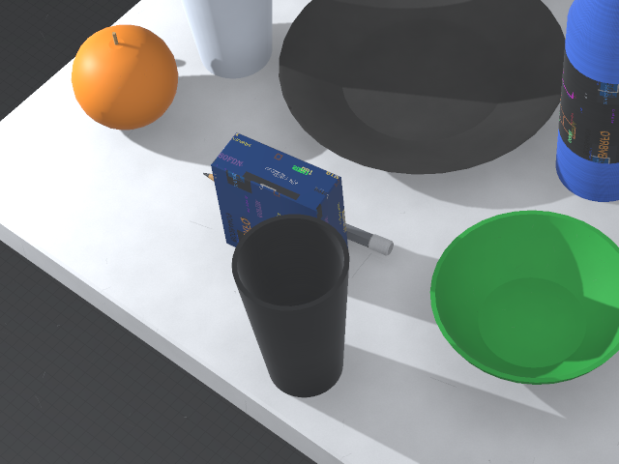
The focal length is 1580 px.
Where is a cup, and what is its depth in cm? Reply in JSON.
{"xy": [291, 277], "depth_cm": 93.9}
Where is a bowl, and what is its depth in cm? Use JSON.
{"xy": [529, 297], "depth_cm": 98.3}
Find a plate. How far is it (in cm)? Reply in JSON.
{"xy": [423, 79], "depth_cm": 109.6}
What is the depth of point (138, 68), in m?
1.04
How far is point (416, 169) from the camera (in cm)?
102.8
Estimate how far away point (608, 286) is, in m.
0.97
